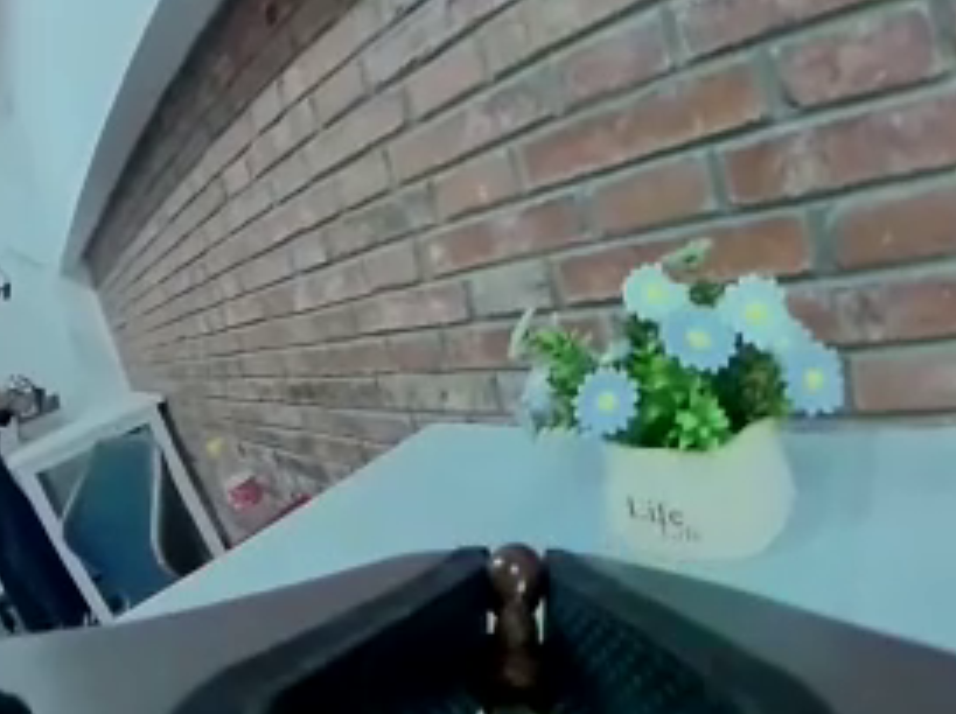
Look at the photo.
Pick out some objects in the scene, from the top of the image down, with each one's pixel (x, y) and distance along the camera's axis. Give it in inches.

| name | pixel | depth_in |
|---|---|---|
| blue artificial flower | [649, 292] | 11.4 |
| blue artificial flower | [754, 309] | 9.3 |
| blue artificial flower | [698, 337] | 9.2 |
| blue artificial flower | [814, 386] | 9.4 |
| blue artificial flower | [607, 400] | 10.6 |
| white flower pot | [730, 502] | 10.8 |

